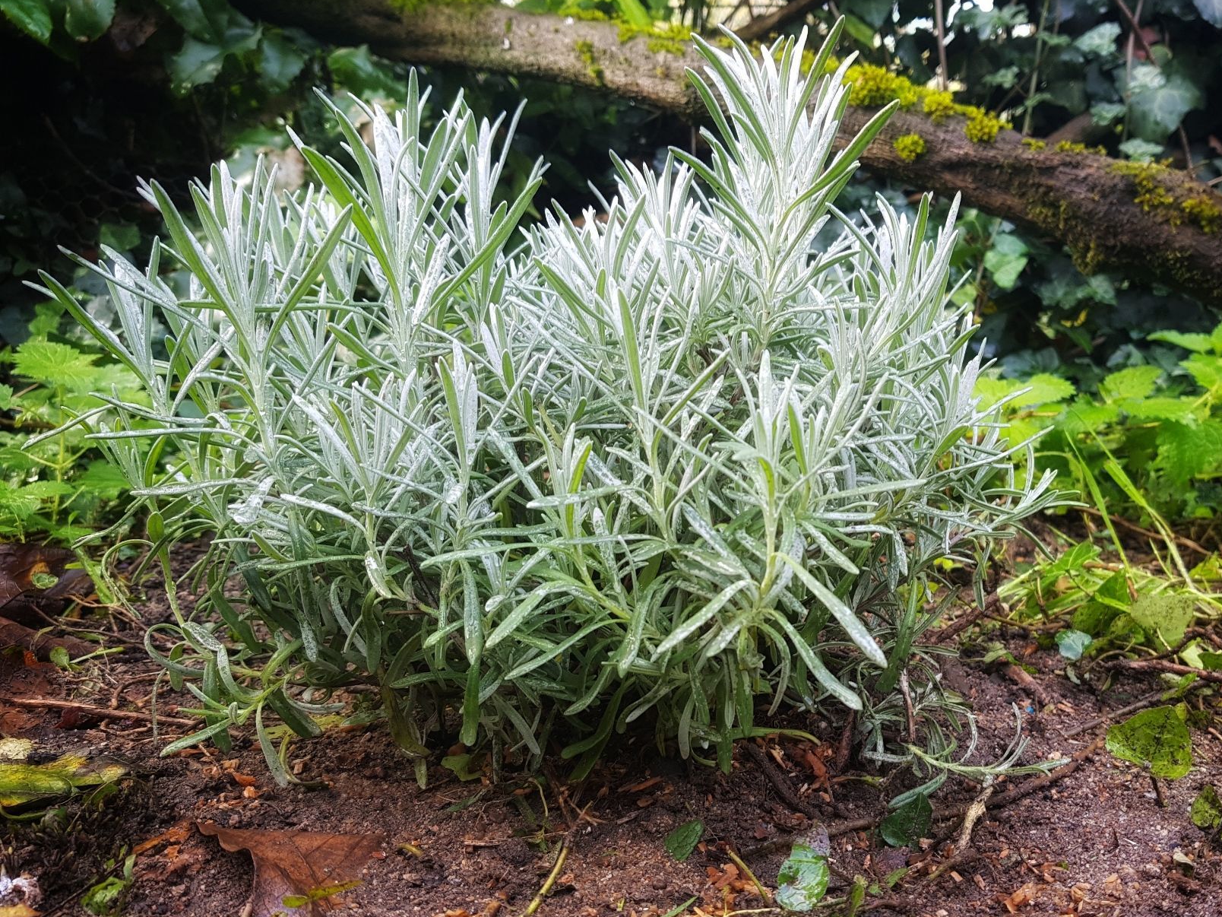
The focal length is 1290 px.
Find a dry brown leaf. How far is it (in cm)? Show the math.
Pixel: (296, 877)
Endpoints: (199, 826), (330, 900)
Apparent size = sqrt((330 - 199)^2 + (900 - 826)^2) = 150 px
Real size ≈ 4.7 cm
Depth = focal length * real size / apparent size = 1290 * 4.7 / 150 = 40.4 cm
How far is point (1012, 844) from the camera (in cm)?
45.6
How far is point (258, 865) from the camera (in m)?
0.405
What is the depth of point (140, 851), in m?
0.424
